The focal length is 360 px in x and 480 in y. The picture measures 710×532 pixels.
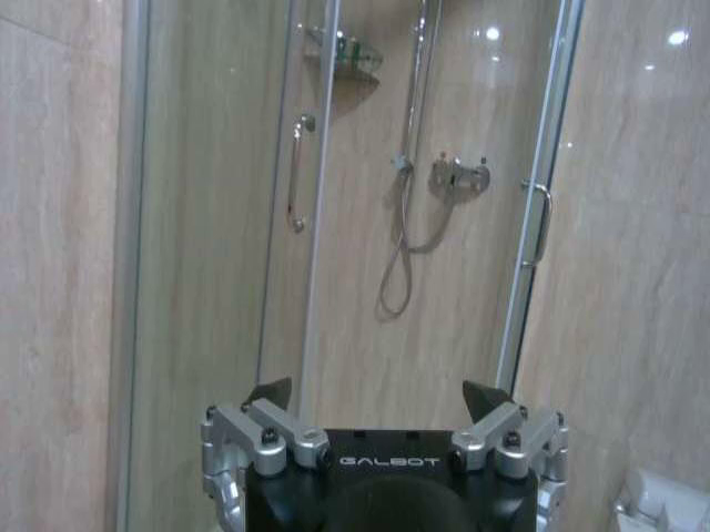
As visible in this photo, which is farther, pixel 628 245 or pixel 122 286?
pixel 628 245

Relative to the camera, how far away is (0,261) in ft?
1.936

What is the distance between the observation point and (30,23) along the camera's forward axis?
572 mm

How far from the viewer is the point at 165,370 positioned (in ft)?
2.747

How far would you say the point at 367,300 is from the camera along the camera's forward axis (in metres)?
1.287

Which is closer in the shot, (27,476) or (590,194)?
(27,476)

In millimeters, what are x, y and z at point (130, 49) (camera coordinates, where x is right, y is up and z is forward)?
(-445, 323, 697)

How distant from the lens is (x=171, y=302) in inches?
32.84

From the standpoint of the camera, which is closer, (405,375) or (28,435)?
(28,435)

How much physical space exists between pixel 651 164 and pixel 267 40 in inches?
43.50

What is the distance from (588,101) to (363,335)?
0.895 meters

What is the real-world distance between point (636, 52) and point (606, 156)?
0.224 metres

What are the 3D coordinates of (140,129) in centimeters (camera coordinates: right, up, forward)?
(-44.4, 21.6, 72.8)

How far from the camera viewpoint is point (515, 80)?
1.133 m

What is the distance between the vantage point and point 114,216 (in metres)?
0.735

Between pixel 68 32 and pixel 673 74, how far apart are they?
1.420 m

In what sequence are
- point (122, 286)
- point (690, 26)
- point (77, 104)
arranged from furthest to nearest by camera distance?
point (690, 26) > point (122, 286) > point (77, 104)

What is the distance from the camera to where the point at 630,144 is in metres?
1.040

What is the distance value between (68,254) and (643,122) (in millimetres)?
1432

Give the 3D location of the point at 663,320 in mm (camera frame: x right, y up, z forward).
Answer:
(864, -106, 1021)

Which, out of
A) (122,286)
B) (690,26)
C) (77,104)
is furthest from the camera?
(690,26)

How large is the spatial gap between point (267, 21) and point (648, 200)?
1133mm

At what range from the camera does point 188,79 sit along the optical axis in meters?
0.787
